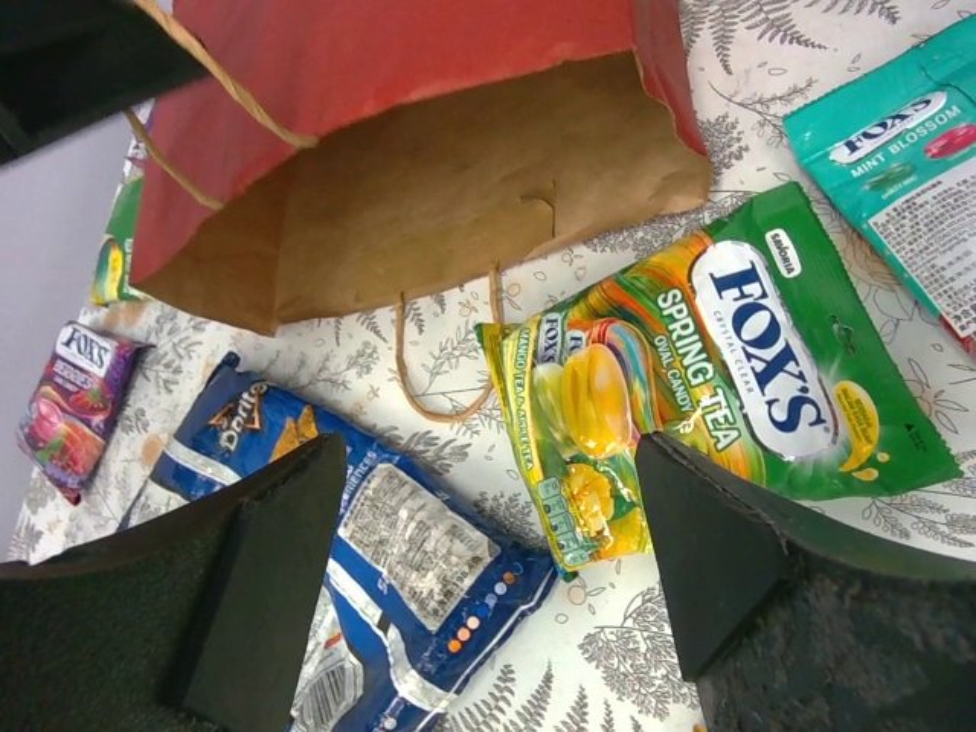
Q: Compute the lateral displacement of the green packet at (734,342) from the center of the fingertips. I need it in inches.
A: Right by 3.9in
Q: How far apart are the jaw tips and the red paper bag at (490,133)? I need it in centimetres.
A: 28.9cm
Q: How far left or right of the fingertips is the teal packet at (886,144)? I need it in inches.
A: Right by 6.4in
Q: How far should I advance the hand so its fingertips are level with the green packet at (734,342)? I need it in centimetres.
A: 8.6cm
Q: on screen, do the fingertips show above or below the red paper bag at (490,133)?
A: Below
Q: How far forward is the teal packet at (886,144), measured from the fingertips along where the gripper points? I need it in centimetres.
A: 14.9cm
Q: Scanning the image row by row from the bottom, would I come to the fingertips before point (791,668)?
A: No
